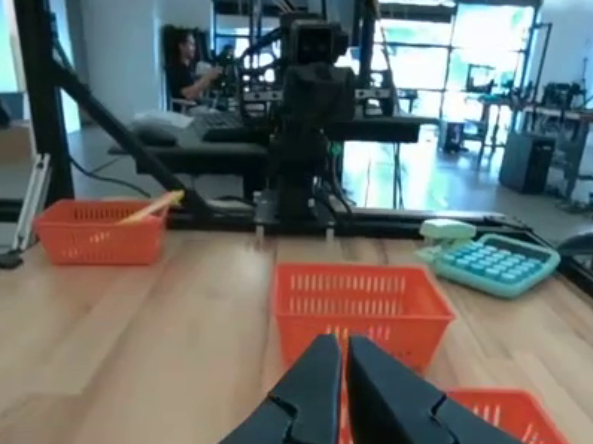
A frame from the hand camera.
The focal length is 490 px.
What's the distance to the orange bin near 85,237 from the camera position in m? approx. 0.589 meters
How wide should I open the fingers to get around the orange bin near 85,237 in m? approx. 0.148 meters
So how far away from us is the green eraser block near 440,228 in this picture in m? approx. 0.660 meters
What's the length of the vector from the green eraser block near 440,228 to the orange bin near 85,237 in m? approx. 0.456 meters
